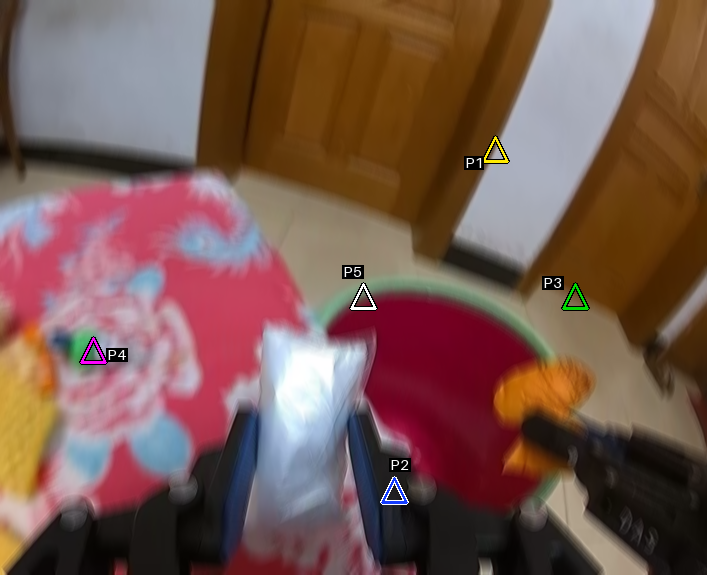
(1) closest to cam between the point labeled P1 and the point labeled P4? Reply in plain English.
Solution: The point labeled P4, by the look of it.
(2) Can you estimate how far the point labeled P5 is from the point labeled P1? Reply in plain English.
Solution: I get 40.5 in.
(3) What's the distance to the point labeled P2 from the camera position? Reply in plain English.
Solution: It's about 3.0 in away.
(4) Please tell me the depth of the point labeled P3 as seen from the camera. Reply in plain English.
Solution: Around 66.0 in.
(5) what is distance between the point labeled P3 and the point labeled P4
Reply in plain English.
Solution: approx 78.4 in
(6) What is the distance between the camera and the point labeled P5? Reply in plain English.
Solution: Around 13.5 in.
